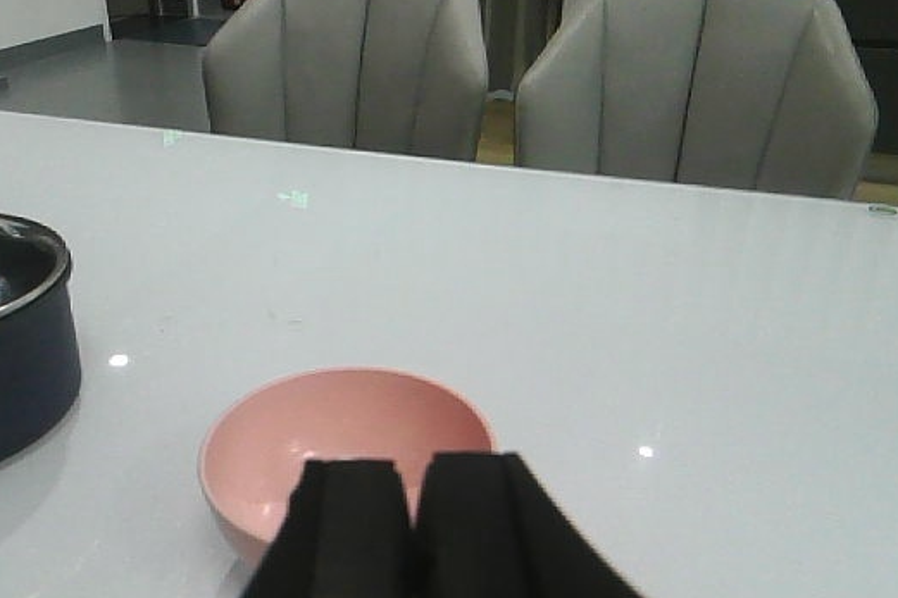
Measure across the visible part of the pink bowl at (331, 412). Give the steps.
Physical size: about 13.5 cm
Edges: (206, 492), (471, 405)
Size in pixels = sqrt((471 - 206)^2 + (492 - 405)^2) = 279 px
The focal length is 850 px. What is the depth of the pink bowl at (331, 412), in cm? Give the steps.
Distance from the camera = focal length * physical size / size in pixels = 850 * 13.5 / 279 = 41.1 cm
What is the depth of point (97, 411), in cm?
51.0
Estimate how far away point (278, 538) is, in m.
0.093
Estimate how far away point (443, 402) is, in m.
0.431
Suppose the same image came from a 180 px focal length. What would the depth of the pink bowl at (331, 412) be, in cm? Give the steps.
Distance from the camera = focal length * physical size / size in pixels = 180 * 13.5 / 279 = 8.7 cm
